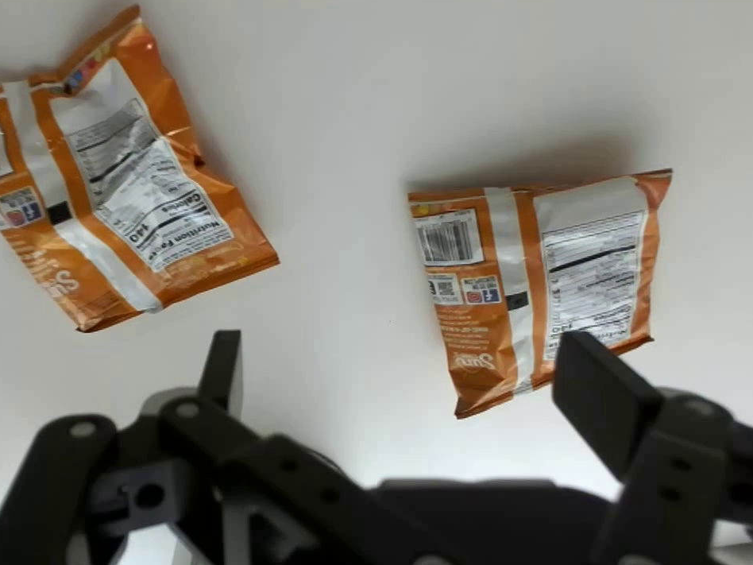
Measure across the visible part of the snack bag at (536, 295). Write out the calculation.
Physical span ≈ 12.3 cm
Endpoints: (435, 305), (649, 286)
Apparent span = sqrt((649 - 435)^2 + (305 - 286)^2) = 215 px
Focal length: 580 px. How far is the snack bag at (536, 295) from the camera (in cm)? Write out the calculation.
Distance = focal length * physical span / apparent span = 580 * 12.3 / 215 = 33.2 cm
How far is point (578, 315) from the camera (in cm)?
34.7
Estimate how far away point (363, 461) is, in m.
0.472
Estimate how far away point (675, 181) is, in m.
0.336
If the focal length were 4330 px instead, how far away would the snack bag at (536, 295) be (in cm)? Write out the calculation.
Distance = focal length * physical span / apparent span = 4330 * 12.3 / 215 = 247.7 cm
